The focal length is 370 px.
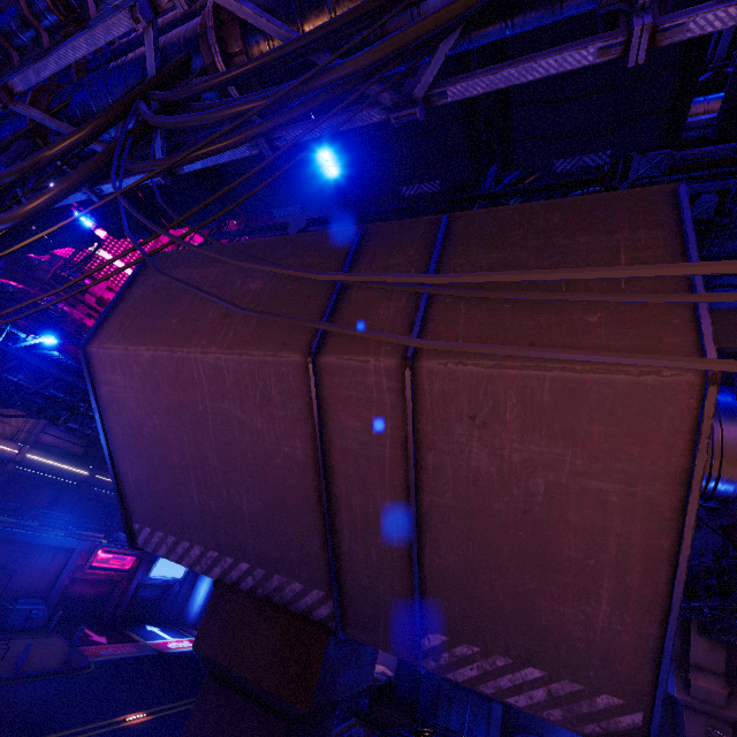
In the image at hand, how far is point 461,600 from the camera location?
5.05 m

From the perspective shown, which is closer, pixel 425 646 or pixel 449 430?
pixel 449 430

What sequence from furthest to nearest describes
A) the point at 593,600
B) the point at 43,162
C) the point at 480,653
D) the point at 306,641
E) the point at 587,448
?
the point at 306,641
the point at 43,162
the point at 480,653
the point at 593,600
the point at 587,448

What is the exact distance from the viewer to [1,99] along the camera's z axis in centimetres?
636

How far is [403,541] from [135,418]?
19.3ft

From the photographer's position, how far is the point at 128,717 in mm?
16141

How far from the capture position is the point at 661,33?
12.3 feet

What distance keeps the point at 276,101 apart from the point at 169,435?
6.09m

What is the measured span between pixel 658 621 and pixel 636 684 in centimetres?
96

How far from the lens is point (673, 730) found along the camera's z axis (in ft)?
76.6

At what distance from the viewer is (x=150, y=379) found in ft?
22.8

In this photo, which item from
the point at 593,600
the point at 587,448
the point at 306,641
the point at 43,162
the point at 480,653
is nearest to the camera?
the point at 587,448

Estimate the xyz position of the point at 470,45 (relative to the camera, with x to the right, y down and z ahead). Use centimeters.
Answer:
(126, -399, 455)

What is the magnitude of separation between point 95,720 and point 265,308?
20.7m

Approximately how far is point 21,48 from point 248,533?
13581mm

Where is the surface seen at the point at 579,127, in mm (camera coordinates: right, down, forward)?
(5165, -5897, 9008)

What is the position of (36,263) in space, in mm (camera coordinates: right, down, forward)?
(-23046, -7309, 25562)

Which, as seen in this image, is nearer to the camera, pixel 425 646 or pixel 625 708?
pixel 625 708

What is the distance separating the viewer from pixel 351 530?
5.63m

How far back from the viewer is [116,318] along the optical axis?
7.81 meters

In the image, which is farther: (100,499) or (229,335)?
(100,499)

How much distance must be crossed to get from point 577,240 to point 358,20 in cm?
346

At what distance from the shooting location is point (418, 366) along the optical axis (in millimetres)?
4492
